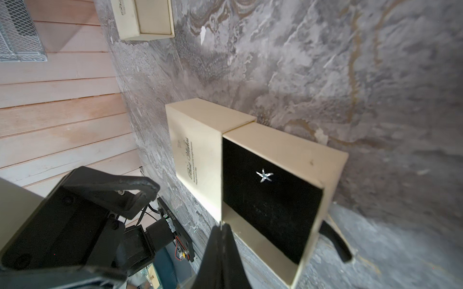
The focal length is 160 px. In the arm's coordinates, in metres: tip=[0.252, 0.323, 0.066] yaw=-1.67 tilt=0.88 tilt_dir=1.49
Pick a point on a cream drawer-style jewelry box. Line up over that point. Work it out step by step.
Cream drawer-style jewelry box: pixel (261, 177)
Spot straight below the gripper: (256, 207)
Offset right in the image: about 0.001 m
Offset up in the image: about 0.025 m
Image right, in the arm's axes = (cos(yaw), sin(yaw)) = (cos(-1.67), sin(-1.67)) = (-0.099, -0.995)
Image up, in the arm's axes = (-sin(yaw), cos(yaw)) = (0.995, -0.099)
Move = offset right * image right + offset up * image up = 0.001 * (-0.099, -0.995) + 0.025 * (0.995, -0.099) = (0.025, -0.003) m
Target = tip + move = (0.252, 0.323) + (0.025, -0.003) = (0.277, 0.320) m
Distance to move = sqrt(0.025^2 + (-0.003)^2) = 0.025 m
Lined up before moving (within 0.02 m)? 0.025 >= 0.02, so no
